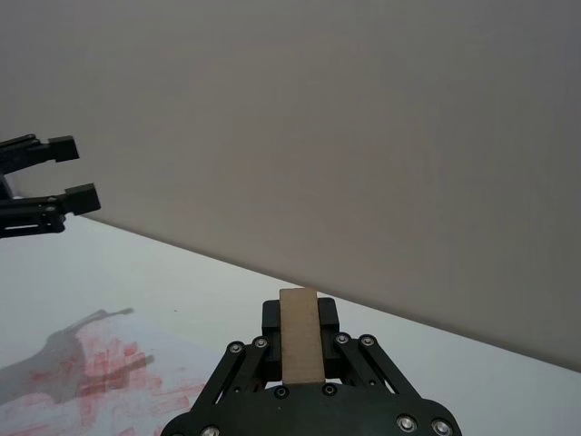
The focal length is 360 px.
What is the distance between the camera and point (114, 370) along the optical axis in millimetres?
339

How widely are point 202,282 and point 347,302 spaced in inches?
7.11

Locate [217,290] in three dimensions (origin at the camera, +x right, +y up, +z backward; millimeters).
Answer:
(-89, -88, -439)

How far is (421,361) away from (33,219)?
0.35 m

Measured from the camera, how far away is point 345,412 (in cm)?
10.0

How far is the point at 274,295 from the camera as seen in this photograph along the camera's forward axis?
0.43 meters

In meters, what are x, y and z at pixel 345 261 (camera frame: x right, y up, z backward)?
(0.065, -0.050, -0.417)

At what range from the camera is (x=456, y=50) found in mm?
284

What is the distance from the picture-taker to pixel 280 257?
0.47 meters

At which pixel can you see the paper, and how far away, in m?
[101, 386], 0.322 m

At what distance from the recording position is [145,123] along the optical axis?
48.9cm

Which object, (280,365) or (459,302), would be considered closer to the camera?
(280,365)

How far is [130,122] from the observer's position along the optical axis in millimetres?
501

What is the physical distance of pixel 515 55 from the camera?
267 millimetres

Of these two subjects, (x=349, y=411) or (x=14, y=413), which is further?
(x=14, y=413)

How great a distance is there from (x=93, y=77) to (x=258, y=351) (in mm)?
505

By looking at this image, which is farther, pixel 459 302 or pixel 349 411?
pixel 459 302

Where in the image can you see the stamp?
(300, 346)

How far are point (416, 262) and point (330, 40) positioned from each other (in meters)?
0.23
